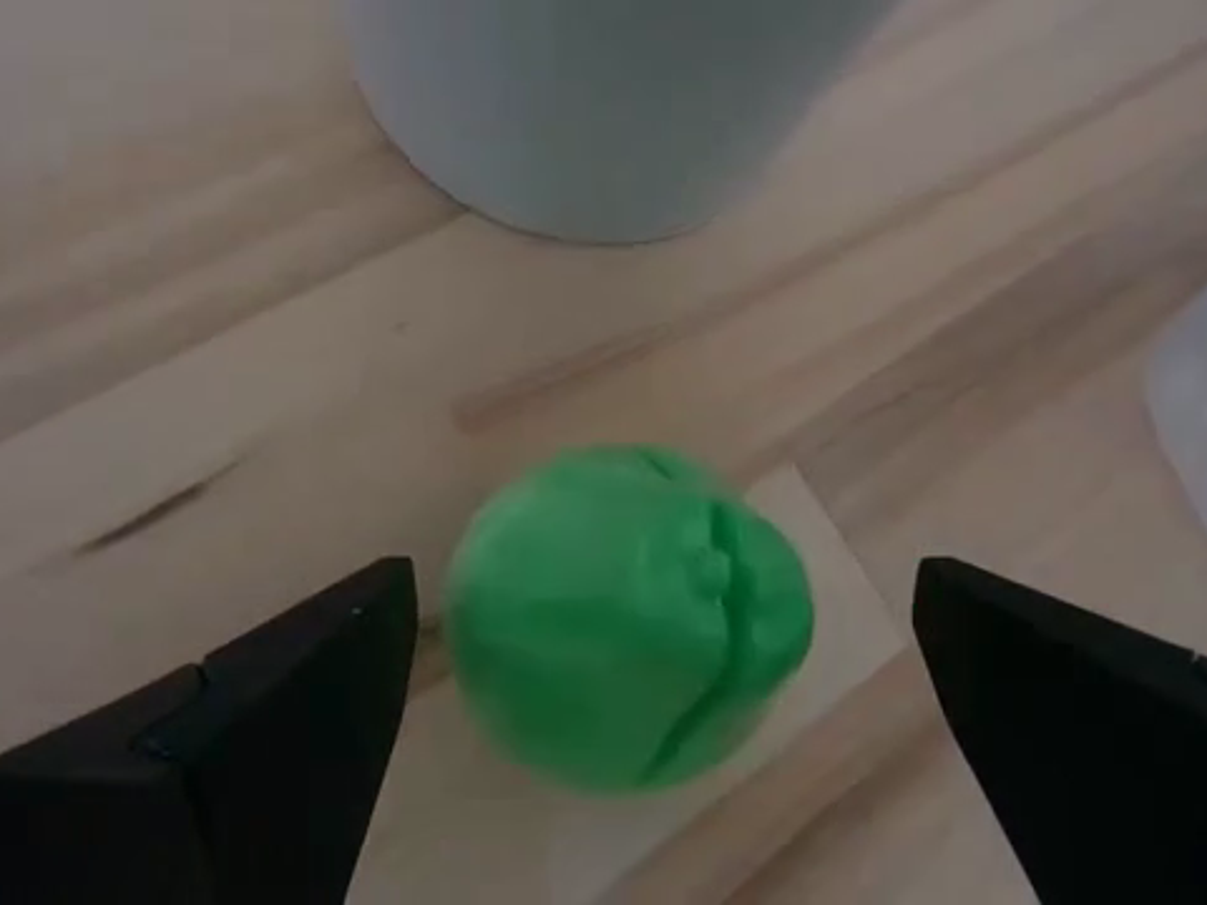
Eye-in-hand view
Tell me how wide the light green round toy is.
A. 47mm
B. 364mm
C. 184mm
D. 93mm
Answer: A. 47mm
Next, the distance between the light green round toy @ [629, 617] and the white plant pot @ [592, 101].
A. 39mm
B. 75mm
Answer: B. 75mm
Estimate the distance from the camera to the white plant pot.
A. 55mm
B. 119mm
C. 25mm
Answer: B. 119mm
